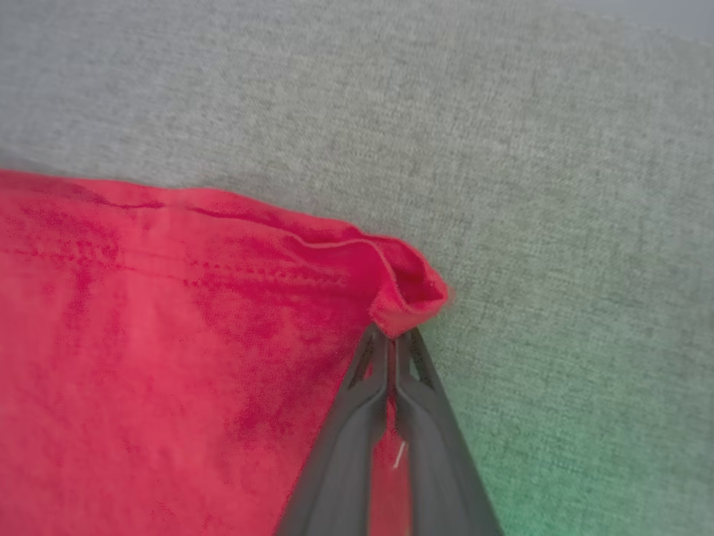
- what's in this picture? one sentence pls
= A dark two-fingered gripper is at the edge of a piece of red fabric lying on a grey woven-looking surface.
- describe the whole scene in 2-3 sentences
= A red cloth with a stitched hem covers the left and lower left of the view, with its corner bunched up at the tips of a dark gripper. The surface around it is grey and textured like woven fabric, with a greenish tint toward the lower right. The gripper fingers come in from the bottom and look blurry up close.
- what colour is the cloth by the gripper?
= red, slightly pinkish
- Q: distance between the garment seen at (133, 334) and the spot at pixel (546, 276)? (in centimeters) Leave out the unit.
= 12.0
